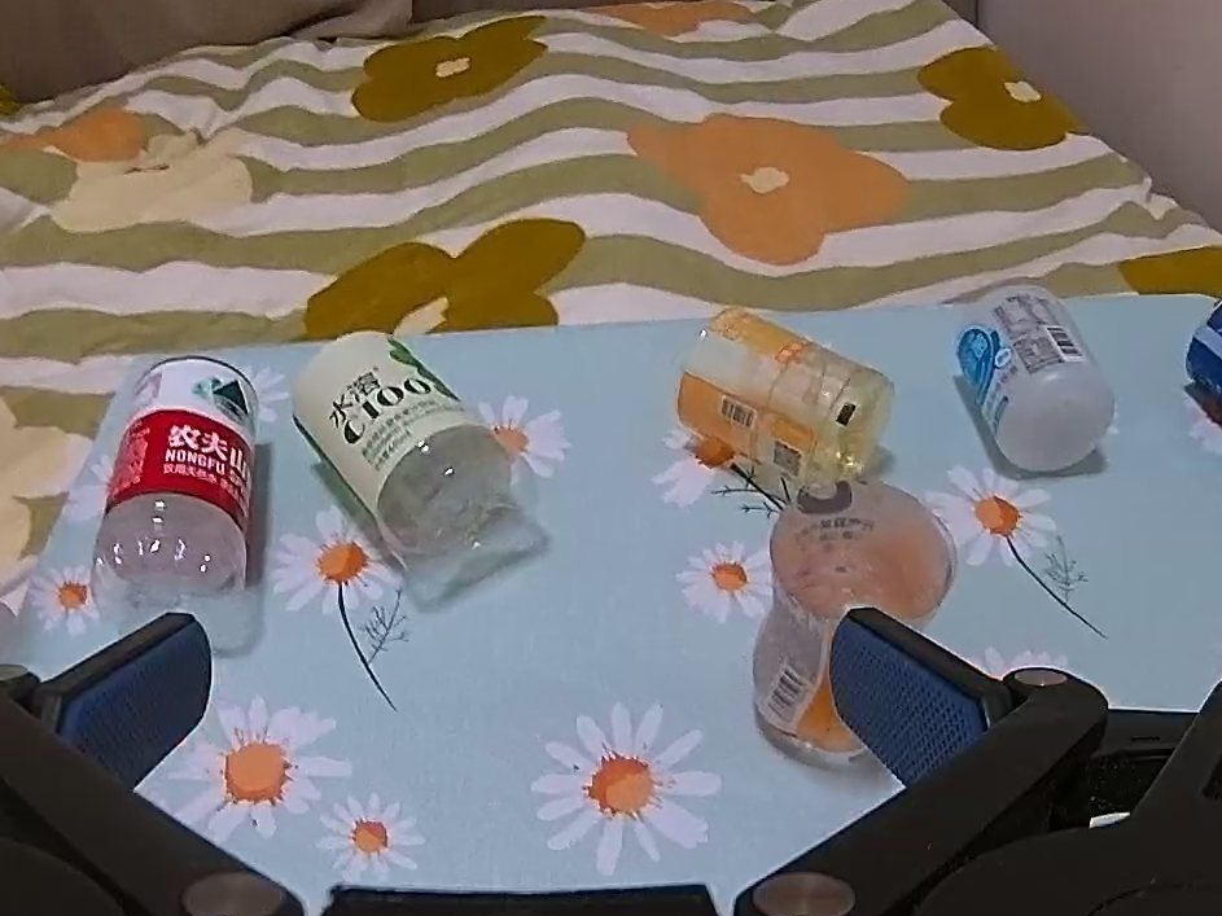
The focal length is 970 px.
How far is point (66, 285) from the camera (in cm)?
92.0
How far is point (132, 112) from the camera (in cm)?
115.4
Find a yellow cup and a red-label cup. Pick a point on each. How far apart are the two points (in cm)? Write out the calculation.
Yellow cup: at (787, 398), depth: about 37.9 cm
Red-label cup: at (184, 495), depth: about 35.8 cm
Gap across the image: about 24.0 cm
Depth gap = 37.9 - 35.8 = 2.1 cm
Distance = sqrt(gap across the image^2 + depth gap^2) = sqrt(24.0^2 + 2.1^2) = 24.1 cm
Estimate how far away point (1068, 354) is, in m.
0.38
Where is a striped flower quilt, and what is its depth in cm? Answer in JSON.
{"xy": [411, 178], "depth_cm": 102.3}
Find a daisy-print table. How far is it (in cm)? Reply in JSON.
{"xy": [644, 670], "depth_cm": 34.8}
